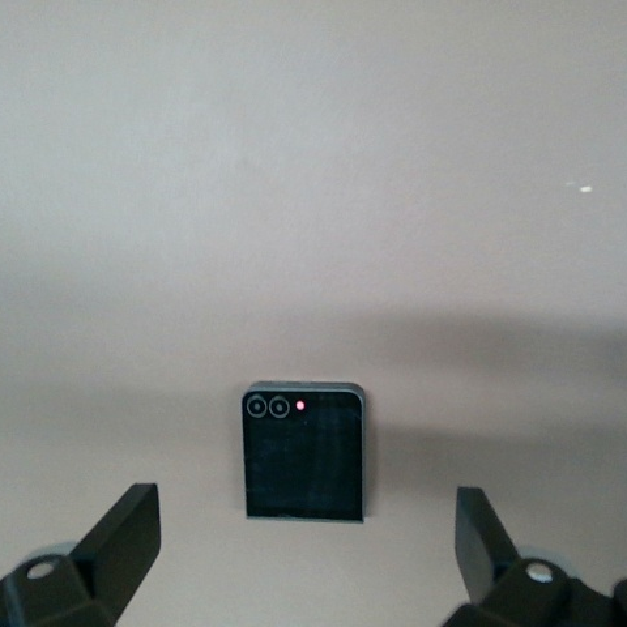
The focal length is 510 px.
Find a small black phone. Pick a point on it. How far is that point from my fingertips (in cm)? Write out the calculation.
Where the fingertips would meet: at (312, 499), depth ~ 16.4 cm
Small black phone: at (305, 453), depth ~ 29.6 cm
Forward = object depth - fingertip depth = 29.6 - 16.4 = 13.2 cm
Right of the fingertips ~ -1.3 cm
Down from the fingertips ~ 2.1 cm
Distance = sqrt(forward**2 + right**2 + down**2) = sqrt(13.2**2 + (-1.3)**2 + 2.1**2) = 13.4 cm
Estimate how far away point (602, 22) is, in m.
0.259
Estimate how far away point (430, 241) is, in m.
0.284
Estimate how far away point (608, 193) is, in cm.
27.2
